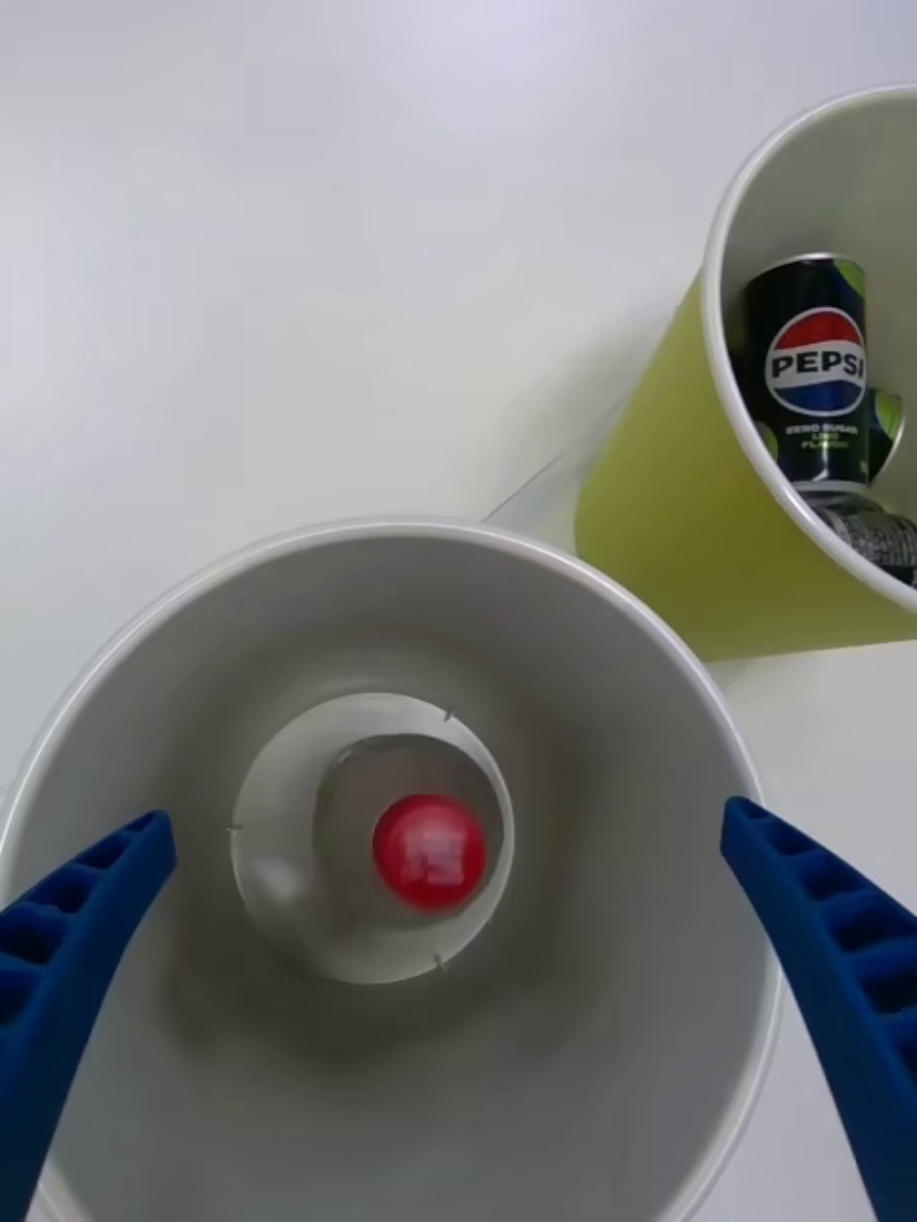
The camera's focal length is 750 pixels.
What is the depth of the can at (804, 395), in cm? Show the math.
True size ~ 10.2 cm
Edges: (801, 257), (807, 484)
Apparent size = sqrt((807 - 801)**2 + (484 - 257)**2) = 227 px
Depth = focal length * true size / apparent size = 750 * 10.2 / 227 = 33.7 cm
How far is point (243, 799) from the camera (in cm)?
36.5
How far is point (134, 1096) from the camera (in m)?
0.207
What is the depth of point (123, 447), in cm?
42.3
